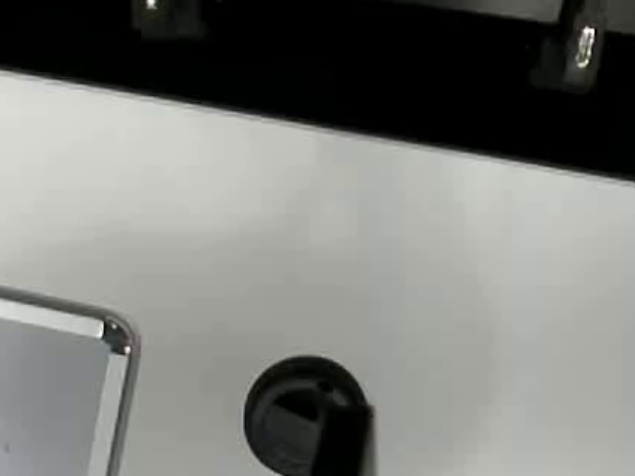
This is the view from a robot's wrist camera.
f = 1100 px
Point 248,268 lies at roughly 69.4 cm from the camera.
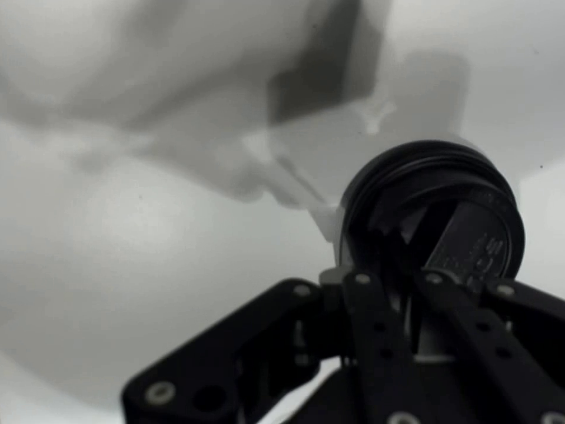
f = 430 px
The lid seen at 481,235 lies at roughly 15.2 cm from the camera.
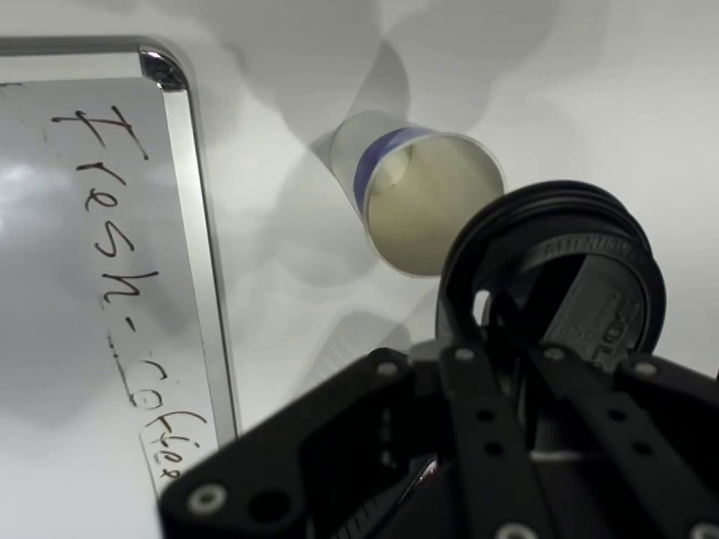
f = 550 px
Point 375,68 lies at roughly 30.7 cm from the camera.
